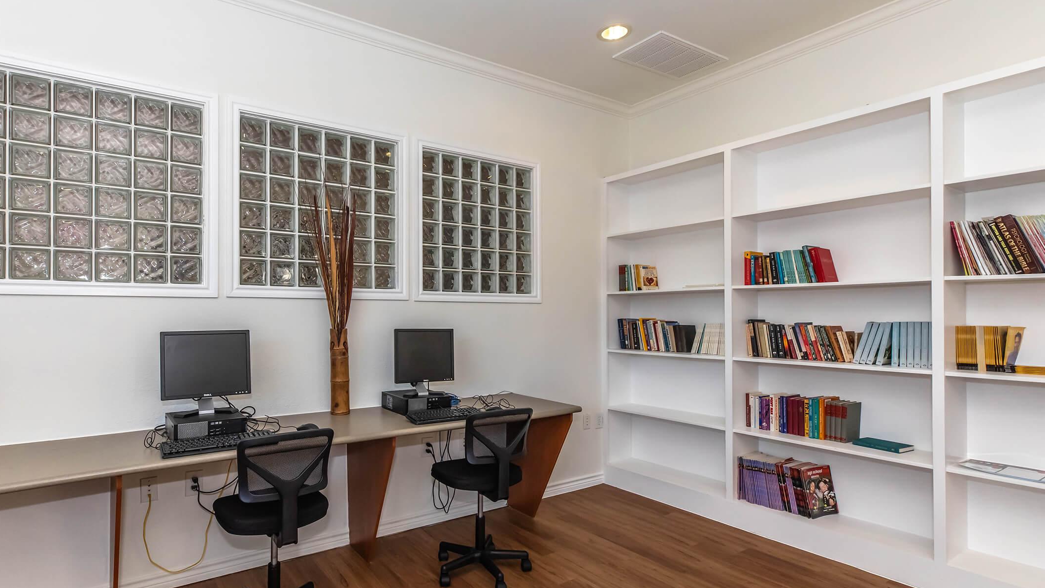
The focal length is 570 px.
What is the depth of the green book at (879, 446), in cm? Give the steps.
Edges: (854, 440), (913, 450)
Actual size ≈ 33.3 cm
Size in pixels = √((913 - 854)² + (450 - 440)²) = 60 px
Distance = focal length · actual size / size in pixels = 570 · 33.3 / 60 = 316.4 cm
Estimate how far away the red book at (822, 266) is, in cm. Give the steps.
Edges: (814, 246), (824, 282)
Actual size ≈ 22.0 cm
Size in pixels = √((824 - 814)² + (282 - 246)²) = 37 px
Distance = focal length · actual size / size in pixels = 570 · 22.0 / 37 = 338.9 cm
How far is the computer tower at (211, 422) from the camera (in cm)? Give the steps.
Edges: (165, 427), (247, 419)
Actual size ≈ 37.8 cm
Size in pixels = √((247 - 165)² + (427 - 419)²) = 82 px
Distance = focal length · actual size / size in pixels = 570 · 37.8 / 82 = 262.8 cm
